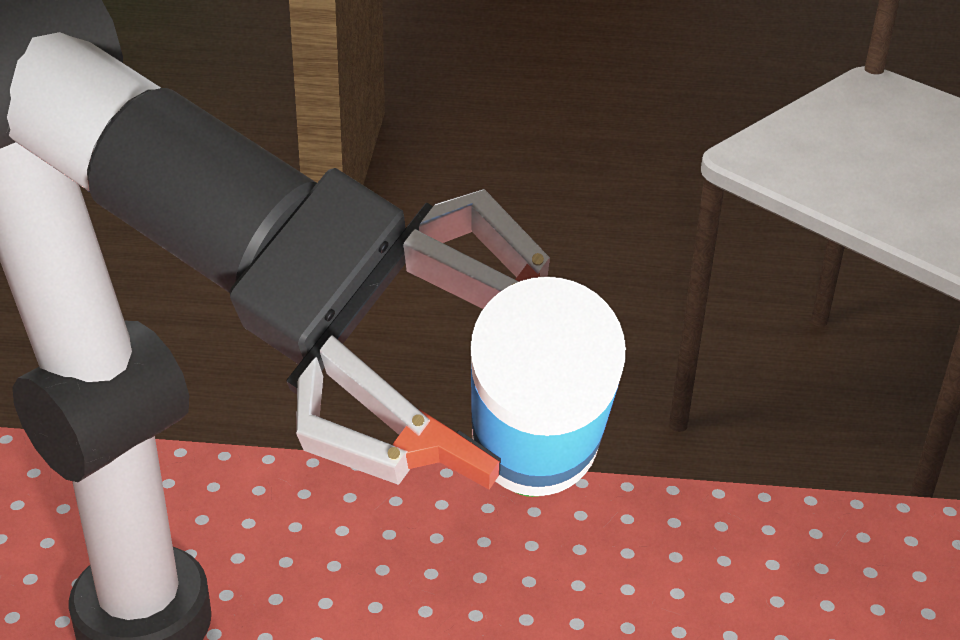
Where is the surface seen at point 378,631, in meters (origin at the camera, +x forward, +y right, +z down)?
(0.887, -0.067, 0.205)

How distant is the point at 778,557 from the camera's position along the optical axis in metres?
0.948

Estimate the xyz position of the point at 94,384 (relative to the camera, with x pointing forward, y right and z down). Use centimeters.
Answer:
(73.7, -21.1, 3.5)

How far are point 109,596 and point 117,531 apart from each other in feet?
0.200

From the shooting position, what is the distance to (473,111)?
2.805 meters

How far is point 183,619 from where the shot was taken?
848 millimetres

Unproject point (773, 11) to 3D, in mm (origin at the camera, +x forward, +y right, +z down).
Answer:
(3248, 709, -745)

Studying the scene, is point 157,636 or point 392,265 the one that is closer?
point 392,265

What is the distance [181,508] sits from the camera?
97.3 centimetres

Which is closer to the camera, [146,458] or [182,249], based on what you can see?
[182,249]

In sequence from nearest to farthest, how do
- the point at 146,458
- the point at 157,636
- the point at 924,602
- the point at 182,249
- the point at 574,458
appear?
the point at 574,458 < the point at 182,249 < the point at 146,458 < the point at 157,636 < the point at 924,602

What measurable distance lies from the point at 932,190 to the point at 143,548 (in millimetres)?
1213

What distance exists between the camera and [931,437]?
5.483 ft

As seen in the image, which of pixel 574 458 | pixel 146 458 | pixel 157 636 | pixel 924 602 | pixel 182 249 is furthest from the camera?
pixel 924 602

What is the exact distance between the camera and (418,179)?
2580 millimetres

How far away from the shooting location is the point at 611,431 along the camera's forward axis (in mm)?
2010

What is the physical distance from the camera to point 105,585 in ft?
2.723

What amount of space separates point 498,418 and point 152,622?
47.8cm

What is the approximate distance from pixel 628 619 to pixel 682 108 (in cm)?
206.9

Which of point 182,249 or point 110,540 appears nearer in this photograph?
point 182,249

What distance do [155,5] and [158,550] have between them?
2590mm

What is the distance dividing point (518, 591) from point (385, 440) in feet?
3.534

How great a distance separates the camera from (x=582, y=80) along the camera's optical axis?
2931 mm
